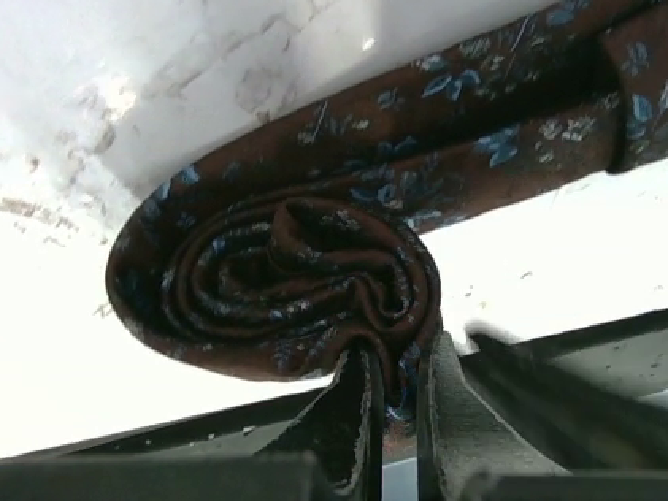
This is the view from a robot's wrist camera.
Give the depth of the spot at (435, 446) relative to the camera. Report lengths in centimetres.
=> About 7.7 centimetres
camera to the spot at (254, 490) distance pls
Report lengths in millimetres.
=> About 34 millimetres
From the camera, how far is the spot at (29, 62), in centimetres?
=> About 11.2 centimetres
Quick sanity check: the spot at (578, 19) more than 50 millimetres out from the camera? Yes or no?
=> Yes
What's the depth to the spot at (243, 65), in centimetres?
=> About 12.0 centimetres
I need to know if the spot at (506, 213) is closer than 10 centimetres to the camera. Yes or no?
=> No
